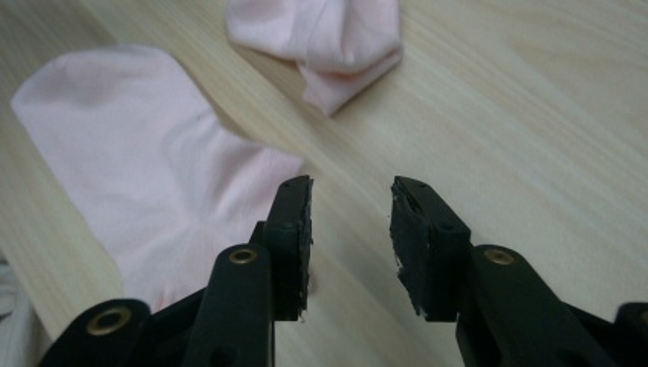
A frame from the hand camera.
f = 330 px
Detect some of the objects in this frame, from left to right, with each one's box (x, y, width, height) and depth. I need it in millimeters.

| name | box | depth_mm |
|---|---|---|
| pink sock | [12, 46, 289, 264] | 154 |
| pink sock | [226, 0, 176, 115] | 120 |

